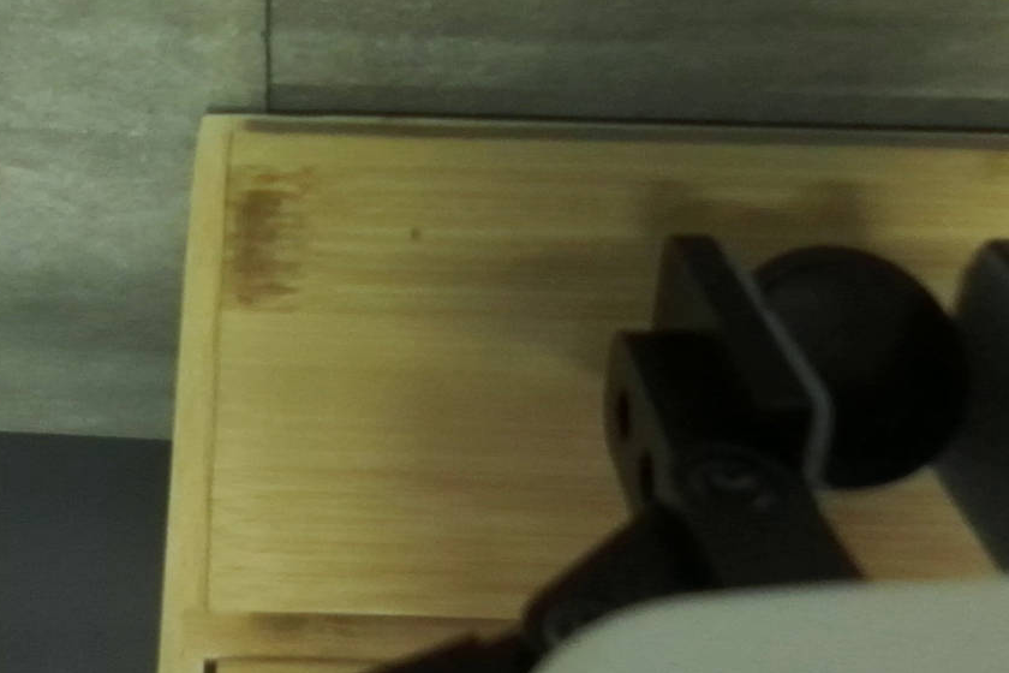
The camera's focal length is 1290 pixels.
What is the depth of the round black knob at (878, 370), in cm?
15.8
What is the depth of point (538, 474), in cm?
17.9
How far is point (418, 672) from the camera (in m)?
0.105
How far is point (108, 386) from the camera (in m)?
0.428
